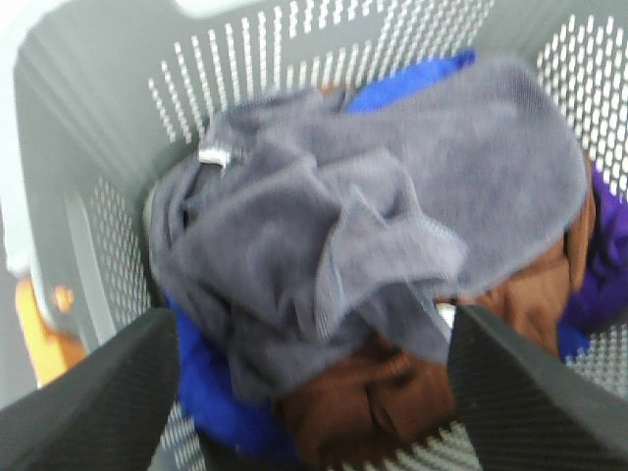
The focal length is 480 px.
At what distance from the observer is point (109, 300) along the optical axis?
0.232m

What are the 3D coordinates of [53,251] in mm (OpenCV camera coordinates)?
(-101, 15, 190)

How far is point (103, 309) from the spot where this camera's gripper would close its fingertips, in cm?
13.9

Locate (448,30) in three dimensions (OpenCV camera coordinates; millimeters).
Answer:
(103, -138, 368)

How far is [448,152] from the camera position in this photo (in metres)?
0.327

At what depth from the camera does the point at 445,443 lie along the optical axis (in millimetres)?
261

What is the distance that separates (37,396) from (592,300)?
0.380 metres

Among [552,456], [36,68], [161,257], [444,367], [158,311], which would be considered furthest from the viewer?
[161,257]

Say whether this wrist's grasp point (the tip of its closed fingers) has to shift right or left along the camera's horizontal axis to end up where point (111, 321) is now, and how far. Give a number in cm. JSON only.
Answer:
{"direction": "left", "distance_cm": 9.2}

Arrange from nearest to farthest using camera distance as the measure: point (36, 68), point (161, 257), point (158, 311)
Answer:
point (158, 311)
point (36, 68)
point (161, 257)

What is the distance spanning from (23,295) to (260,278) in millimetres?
130

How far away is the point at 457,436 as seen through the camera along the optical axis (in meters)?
0.262

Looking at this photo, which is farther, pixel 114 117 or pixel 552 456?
pixel 114 117

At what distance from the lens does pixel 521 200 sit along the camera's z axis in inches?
12.47

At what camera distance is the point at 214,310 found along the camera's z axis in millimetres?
296

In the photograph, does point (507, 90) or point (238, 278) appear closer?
point (238, 278)

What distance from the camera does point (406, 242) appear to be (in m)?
0.255

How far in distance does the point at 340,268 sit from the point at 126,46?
15.7 centimetres

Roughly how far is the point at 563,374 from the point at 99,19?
0.230 metres

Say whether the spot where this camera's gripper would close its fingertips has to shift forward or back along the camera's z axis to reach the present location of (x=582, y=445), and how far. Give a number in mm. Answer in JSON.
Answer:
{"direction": "back", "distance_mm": 53}

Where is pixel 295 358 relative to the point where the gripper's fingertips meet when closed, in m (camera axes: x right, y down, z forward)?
(-0.009, 0.050, 0.153)

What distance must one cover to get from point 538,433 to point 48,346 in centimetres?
15.1

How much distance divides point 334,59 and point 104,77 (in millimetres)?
162

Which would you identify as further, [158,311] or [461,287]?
[461,287]

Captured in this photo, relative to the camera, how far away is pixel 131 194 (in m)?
0.337

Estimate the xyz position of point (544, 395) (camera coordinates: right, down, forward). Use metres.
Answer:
(0.037, 0.029, 0.079)

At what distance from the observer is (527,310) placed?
294 mm
